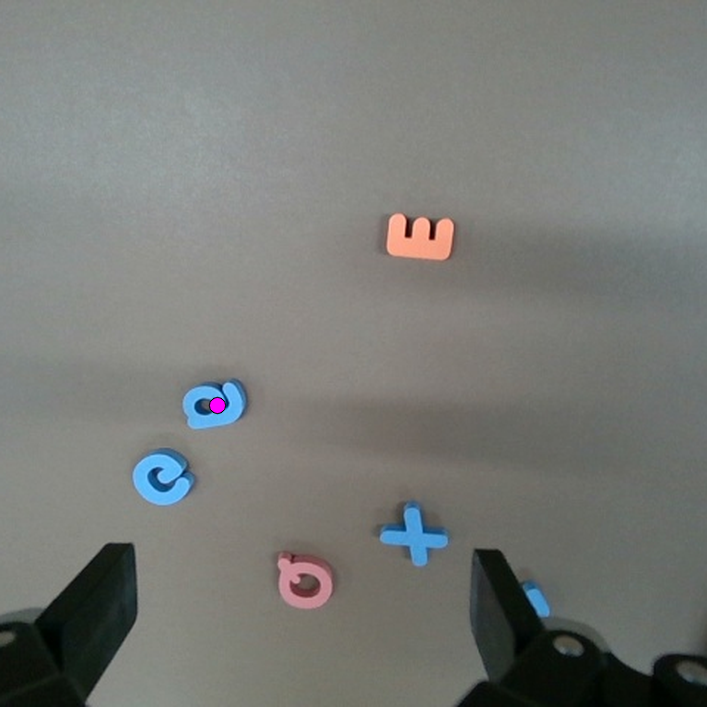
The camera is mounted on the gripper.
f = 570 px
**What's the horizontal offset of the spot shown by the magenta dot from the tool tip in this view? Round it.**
Around 6 cm left.

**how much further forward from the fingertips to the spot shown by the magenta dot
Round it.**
Approximately 15 cm.

